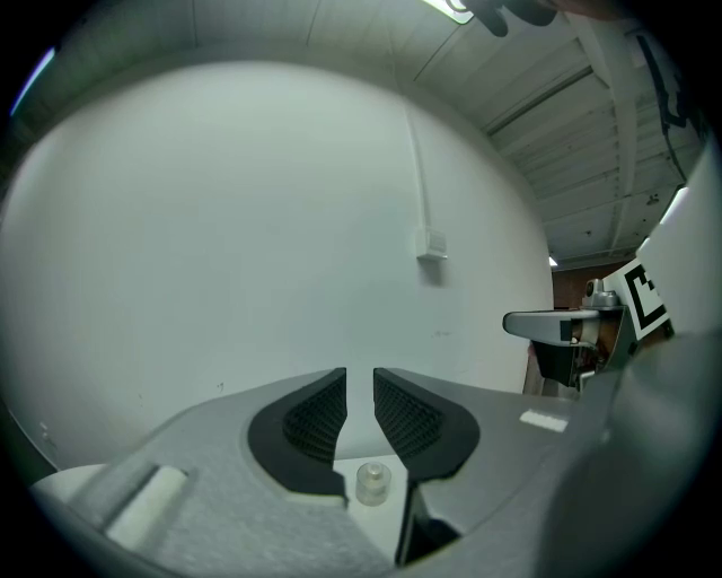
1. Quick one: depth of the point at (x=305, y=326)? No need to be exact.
about 35 centimetres
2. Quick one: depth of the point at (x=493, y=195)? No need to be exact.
about 77 centimetres
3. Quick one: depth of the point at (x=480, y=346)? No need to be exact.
about 57 centimetres
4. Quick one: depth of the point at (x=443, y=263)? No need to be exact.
about 52 centimetres
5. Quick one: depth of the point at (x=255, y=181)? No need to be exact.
about 33 centimetres
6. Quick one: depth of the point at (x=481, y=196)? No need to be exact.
about 69 centimetres
